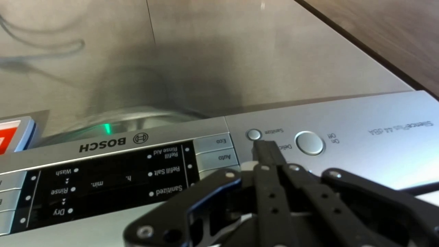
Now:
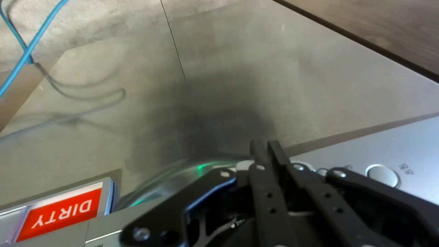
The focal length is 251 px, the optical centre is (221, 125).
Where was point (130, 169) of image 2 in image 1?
[58, 113]
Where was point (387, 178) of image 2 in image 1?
[314, 145]
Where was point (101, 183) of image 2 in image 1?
[18, 121]
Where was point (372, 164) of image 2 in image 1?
[302, 131]
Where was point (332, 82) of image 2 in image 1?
[289, 53]
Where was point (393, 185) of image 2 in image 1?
[318, 151]
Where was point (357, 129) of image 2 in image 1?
[300, 99]
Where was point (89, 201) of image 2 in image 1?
[1, 138]
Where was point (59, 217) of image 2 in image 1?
out of view
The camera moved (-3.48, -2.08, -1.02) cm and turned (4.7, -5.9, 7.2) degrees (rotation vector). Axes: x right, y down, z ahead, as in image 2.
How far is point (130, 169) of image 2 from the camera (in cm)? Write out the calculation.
In image 1: (58, 113)
Lens distortion: small
With the camera's turn undone = (58, 113) rotated by (-4.7, 5.9, -7.2) degrees = (93, 151)
Disparity in x = 93 − 130 = -37 px
Pixels from centre = 93 − 221 = -128 px
Depth = (focal length × move right − pixels from centre × move ahead) ÷ disparity = (251 × (-3.48) − (-128) × (-1.02)) ÷ (-37) = (-873.48 − 130.56) ÷ (-37) = -1004.04 ÷ (-37) = 27.1 cm
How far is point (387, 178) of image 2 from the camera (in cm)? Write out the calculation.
In image 1: (314, 145)
Lens distortion: small
With the camera's turn undone = (314, 145) rotated by (-4.7, 5.9, -7.2) degrees = (349, 153)
Disparity in x = 349 − 387 = -38 px
Pixels from centre = 349 − 221 = 128 px
Depth = (focal length × move right − pixels from centre × move ahead) ÷ disparity = (251 × (-3.48) − 128 × (-1.02)) ÷ (-38) = (-873.48 − (-130.56)) ÷ (-38) = -742.92 ÷ (-38) = 19.6 cm
